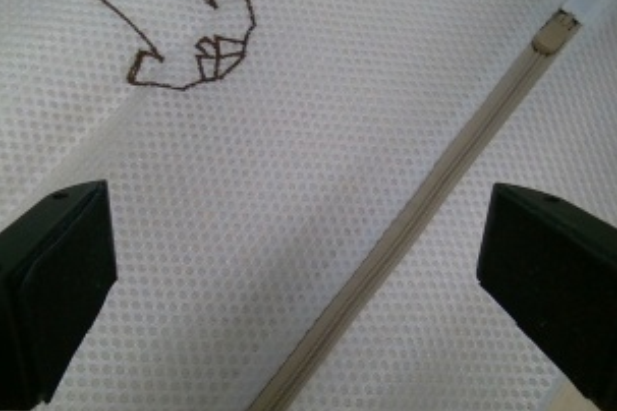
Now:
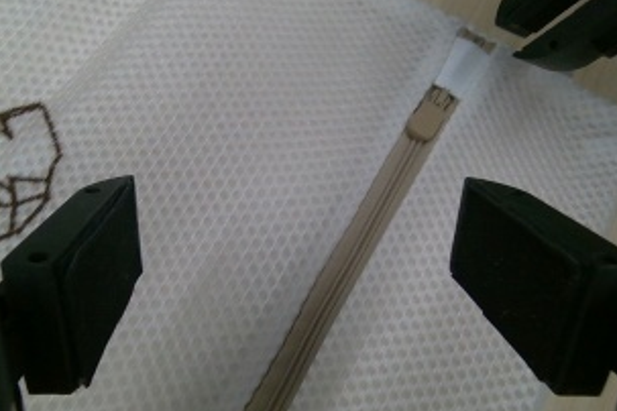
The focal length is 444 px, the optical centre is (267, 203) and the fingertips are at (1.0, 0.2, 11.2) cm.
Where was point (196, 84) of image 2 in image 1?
out of view
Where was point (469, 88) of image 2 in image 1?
[593, 14]
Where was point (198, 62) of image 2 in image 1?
out of view
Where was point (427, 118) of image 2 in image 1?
[552, 35]
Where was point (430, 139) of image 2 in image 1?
[553, 53]
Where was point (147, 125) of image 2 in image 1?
[323, 10]
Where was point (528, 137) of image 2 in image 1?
out of view
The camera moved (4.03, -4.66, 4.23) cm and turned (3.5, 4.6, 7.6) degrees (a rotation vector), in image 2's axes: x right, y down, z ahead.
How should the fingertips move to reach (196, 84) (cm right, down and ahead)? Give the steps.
Same point in image 1: out of view, so can't triangulate
Depth ≈ 16.4 cm
Right of the camera = (x - centre x) * depth / focal length = (196 - 267) * 16.4 / 444 = -2.6 cm
Down from the camera = (y - centre y) * depth / focal length = (84 - 203) * 16.4 / 444 = -4.4 cm
Offset = (right, down, depth) - fingertips = (-2.6, -4.4, 16.4) - (1.0, 0.2, 11.2) = (-3.6, -4.6, 5.2) cm
If I closed now, would that point be between the fingertips? no
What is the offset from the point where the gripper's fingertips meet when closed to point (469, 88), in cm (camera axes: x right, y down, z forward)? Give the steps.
Same point in image 1: (593, 14)
Lens distortion: small
Corrected for the turn = (593, 14) rotated by (-3.5, -4.6, -7.6) degrees = (510, 18)
Parallax in y = 18 - 88 = -70 px
Pixels from centre = 18 - 203 = -185 px
Depth = (focal length * move down - pixels from centre * move ahead) / parallax = (444 * (-4.66) - (-185) * 4.23) / (-70) = (-2069.04 - (-782.55)) / (-70) = -1286.49 / (-70) = 18.4 cm
Right of the camera = (x - centre x) * depth / focal length = (469 - 267) * 18.4 / 444 = 8.4 cm
Down from the camera = (y - centre y) * depth / focal length = (88 - 203) * 18.4 / 444 = -4.8 cm
Offset = (right, down, depth) - fingertips = (8.4, -4.8, 18.4) - (1.0, 0.2, 11.2) = (7.4, -5.0, 7.2) cm
If I closed now, would that point be between the fingertips? no
